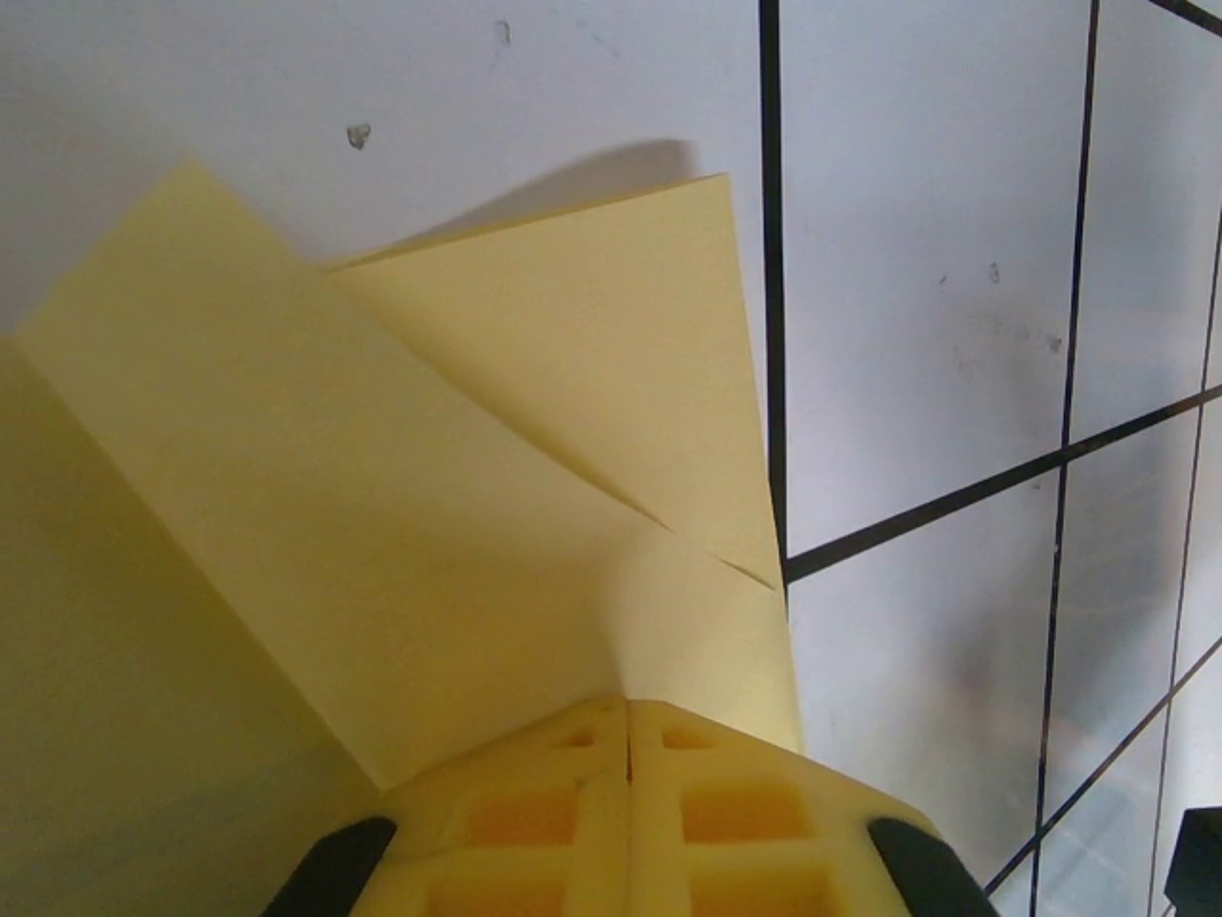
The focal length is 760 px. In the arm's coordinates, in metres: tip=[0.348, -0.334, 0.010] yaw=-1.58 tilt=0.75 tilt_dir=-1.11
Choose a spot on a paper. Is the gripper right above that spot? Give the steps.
Paper: at (443, 587)
Where the gripper would land: (611, 733)
Offset right in the image ≈ -0.022 m
Offset up in the image ≈ 0.024 m
Image right, in the arm's axes = (cos(yaw), sin(yaw)) = (cos(-1.58), sin(-1.58)) = (-0.009, -1.000)
Image up, in the arm's axes = (-sin(yaw), cos(yaw)) = (1.000, -0.009)
Move = offset right * image right + offset up * image up = -0.022 * (-0.009, -1.000) + 0.024 * (1.000, -0.009) = (0.024, 0.022) m
Target = tip + move = (0.348, -0.334) + (0.024, 0.022) = (0.372, -0.312) m
Distance to move = sqrt(0.024^2 + 0.022^2) = 0.033 m
Lined up (within 0.02 m)? 0.033 >= 0.02, so no
